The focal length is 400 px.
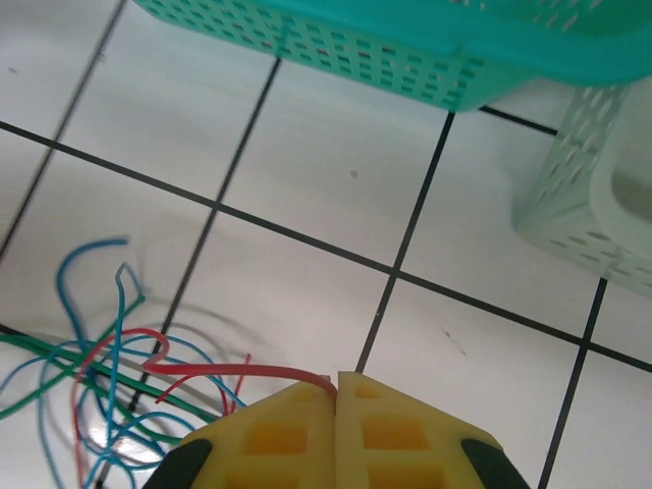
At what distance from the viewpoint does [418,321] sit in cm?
20.1

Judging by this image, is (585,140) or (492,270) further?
(492,270)

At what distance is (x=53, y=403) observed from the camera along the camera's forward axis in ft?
0.663

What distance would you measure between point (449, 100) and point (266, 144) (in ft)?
0.315

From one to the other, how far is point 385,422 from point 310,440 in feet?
0.048

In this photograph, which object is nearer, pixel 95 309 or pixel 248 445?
pixel 248 445

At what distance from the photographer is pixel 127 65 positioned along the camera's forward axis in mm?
226

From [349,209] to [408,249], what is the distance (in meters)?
0.036

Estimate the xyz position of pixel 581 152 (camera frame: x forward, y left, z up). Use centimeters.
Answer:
(16.0, -10.3, 3.9)

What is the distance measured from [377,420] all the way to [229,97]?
198 millimetres

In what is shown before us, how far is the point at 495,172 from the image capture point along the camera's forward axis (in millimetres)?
210

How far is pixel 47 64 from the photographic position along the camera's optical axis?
0.227m

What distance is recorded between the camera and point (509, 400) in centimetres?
19.5

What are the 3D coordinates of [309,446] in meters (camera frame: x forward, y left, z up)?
(0.062, 0.003, -0.031)

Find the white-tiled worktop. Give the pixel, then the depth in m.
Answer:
(306, 163), 0.214 m

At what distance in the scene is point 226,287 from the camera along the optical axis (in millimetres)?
207

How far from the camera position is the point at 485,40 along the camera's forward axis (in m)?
0.109

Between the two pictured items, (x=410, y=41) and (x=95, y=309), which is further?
(x=95, y=309)

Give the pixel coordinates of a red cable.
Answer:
(205, 369)
